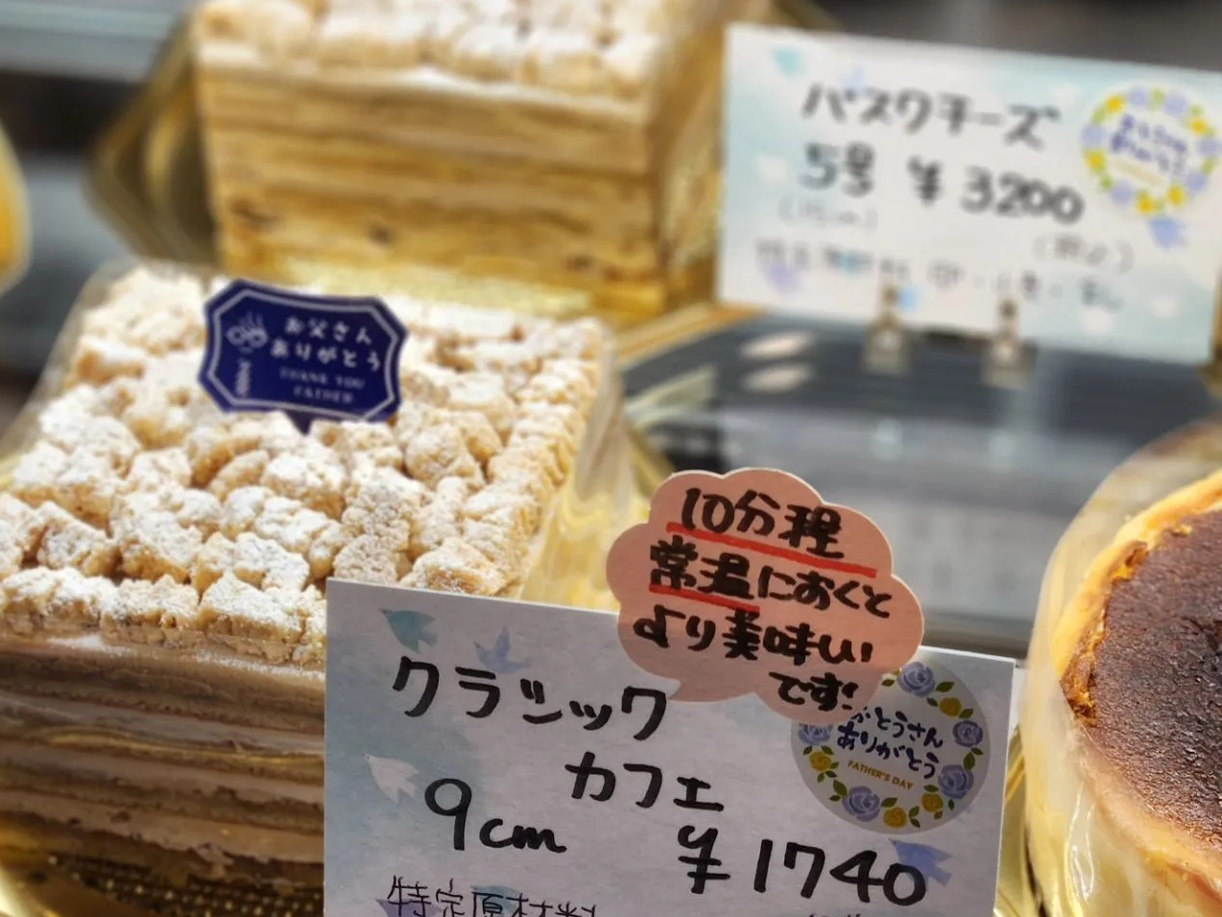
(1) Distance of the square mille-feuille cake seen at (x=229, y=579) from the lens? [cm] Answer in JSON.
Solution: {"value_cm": 45.4}
